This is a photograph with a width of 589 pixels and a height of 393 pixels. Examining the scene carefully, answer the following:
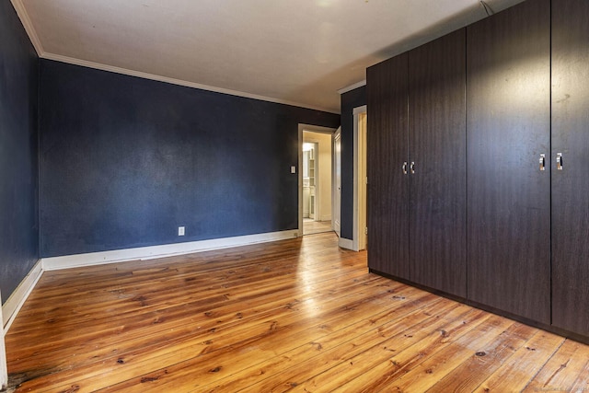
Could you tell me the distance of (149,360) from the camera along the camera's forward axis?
1.62 m

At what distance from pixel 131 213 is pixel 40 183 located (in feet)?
3.11

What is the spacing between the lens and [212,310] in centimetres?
226

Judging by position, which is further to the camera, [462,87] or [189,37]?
[189,37]

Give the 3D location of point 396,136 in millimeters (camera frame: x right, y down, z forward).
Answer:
(989, -582, 2832)

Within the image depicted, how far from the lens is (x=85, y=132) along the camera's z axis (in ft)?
11.3

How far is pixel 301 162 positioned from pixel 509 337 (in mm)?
3902

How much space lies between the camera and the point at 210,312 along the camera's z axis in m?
2.23

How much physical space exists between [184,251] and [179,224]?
40cm

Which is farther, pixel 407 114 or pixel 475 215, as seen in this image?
pixel 407 114

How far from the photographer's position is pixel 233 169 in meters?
4.55

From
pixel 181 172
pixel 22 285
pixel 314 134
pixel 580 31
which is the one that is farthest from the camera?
pixel 314 134

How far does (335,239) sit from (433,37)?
327 centimetres

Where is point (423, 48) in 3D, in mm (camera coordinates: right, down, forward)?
(1136, -1302, 2559)

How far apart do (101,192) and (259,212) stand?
2.20m

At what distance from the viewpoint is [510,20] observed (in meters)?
2.02

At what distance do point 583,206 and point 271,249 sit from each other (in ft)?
11.0

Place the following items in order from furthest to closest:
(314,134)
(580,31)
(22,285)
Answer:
(314,134)
(22,285)
(580,31)

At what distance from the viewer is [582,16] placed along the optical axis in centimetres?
172

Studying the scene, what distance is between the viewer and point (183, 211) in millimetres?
4109

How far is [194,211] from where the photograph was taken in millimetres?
4203

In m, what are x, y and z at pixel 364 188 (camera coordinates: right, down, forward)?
(1.04, -0.12, 4.30)

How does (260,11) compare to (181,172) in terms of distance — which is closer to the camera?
(260,11)
